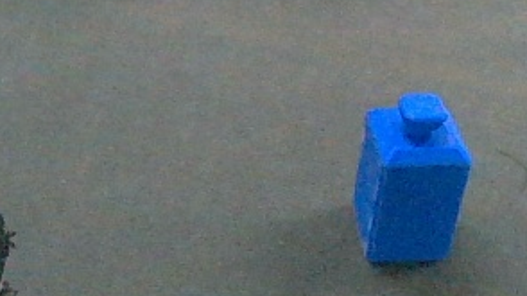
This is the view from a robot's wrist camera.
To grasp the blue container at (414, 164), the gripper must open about 6.0 cm.
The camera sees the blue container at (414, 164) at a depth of 35.6 cm.
